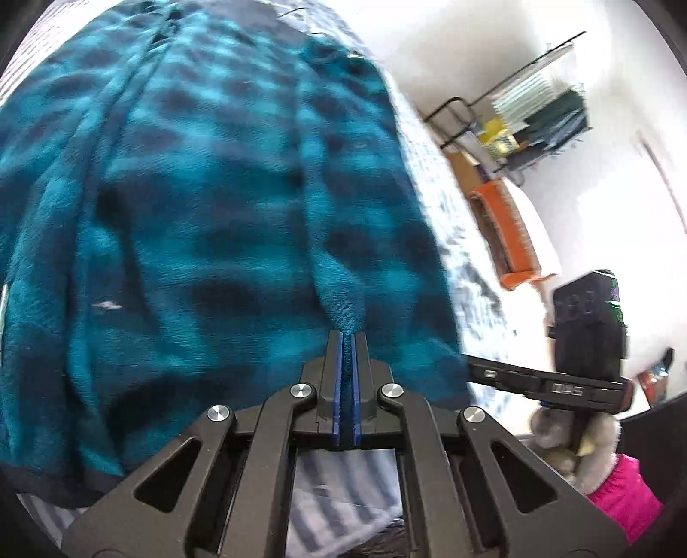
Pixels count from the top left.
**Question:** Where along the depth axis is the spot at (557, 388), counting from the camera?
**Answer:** about 11.2 cm

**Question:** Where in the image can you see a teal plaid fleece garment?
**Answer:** (206, 223)

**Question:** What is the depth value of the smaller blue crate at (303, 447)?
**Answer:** can't see any smaller blue crate

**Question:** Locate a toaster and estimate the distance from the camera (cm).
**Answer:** not in frame

